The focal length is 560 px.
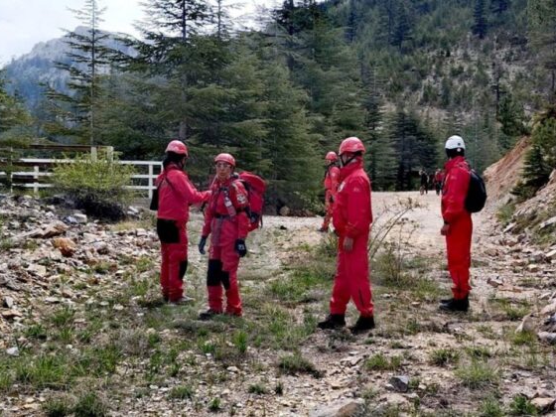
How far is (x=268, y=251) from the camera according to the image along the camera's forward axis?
11.3 m

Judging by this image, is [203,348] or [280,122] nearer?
[203,348]

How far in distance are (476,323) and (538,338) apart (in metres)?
0.95

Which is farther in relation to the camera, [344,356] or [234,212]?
[234,212]

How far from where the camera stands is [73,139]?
3101cm

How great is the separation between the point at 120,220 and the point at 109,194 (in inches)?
30.3

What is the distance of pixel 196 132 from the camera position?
23.8 m

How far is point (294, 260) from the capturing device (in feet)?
32.6

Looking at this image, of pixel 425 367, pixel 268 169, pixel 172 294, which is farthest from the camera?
pixel 268 169

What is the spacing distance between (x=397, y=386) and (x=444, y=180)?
3.47 m

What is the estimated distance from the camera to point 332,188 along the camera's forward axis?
11.7 meters

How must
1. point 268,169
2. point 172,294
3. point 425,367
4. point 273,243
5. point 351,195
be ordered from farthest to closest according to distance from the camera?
point 268,169 > point 273,243 > point 172,294 > point 351,195 > point 425,367

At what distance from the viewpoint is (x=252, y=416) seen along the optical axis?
400 centimetres

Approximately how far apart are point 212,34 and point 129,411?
20341 millimetres

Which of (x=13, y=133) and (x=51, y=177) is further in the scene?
(x=13, y=133)

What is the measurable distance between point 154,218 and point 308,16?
27688mm

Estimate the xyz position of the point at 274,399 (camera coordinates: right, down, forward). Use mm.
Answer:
(-25, 1477, 4310)

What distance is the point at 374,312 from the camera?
21.8ft

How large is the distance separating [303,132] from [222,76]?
15.7 feet

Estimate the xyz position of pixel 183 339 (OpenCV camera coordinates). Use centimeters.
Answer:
(-95, 131, 566)

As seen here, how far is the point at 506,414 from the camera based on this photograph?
12.2ft

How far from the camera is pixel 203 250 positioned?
22.1 ft

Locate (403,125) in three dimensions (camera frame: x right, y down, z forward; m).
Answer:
(12.77, -8.43, 55.91)
